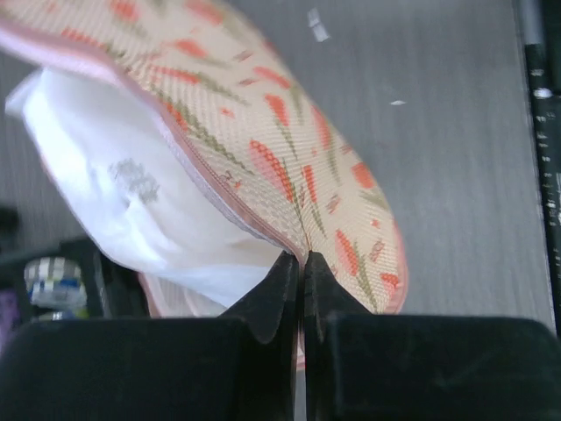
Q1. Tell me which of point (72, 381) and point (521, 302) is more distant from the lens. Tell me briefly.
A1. That's point (521, 302).

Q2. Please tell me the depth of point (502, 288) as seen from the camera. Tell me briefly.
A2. Roughly 27.8 centimetres.

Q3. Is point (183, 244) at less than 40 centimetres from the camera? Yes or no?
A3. Yes

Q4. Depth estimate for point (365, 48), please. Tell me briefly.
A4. It's roughly 29.6 centimetres from the lens.

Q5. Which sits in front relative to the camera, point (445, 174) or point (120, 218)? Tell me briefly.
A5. Point (120, 218) is closer to the camera.

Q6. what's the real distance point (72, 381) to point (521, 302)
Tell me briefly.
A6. The distance is about 32.1 centimetres.

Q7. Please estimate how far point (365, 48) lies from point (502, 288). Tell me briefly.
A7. approx 21.6 centimetres

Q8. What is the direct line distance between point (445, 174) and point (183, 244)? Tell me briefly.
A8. Estimated: 20.4 centimetres.

